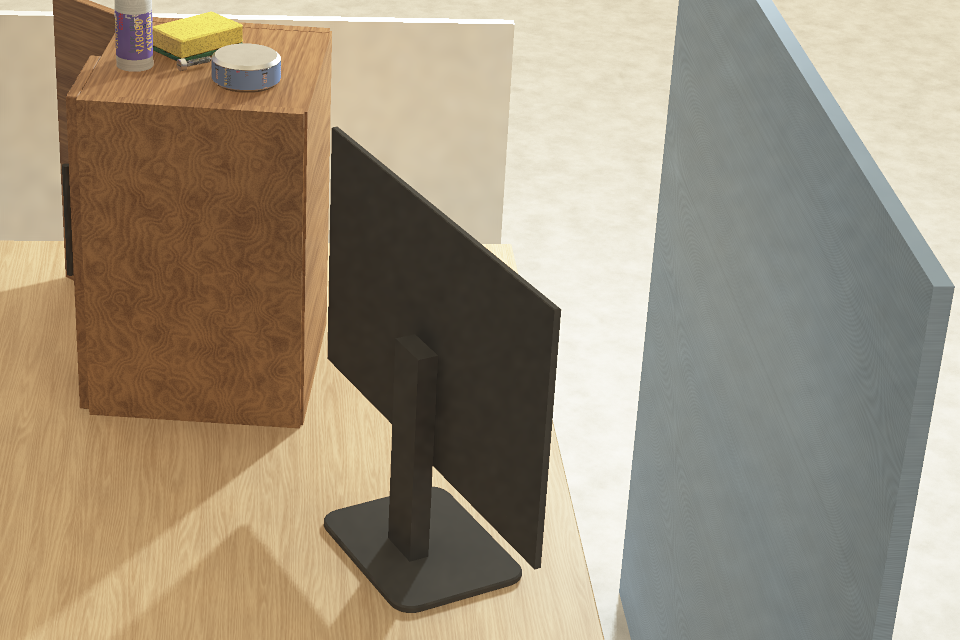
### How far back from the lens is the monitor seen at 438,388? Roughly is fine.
approximately 8 ft

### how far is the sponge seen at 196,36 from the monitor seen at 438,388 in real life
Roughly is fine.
approximately 2 ft

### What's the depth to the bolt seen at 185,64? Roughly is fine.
approximately 8 ft

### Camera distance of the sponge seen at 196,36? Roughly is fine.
approximately 9 ft

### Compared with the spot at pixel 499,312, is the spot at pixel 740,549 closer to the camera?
nope

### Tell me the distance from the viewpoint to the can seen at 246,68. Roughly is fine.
approximately 8 ft

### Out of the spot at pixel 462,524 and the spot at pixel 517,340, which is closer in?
the spot at pixel 517,340

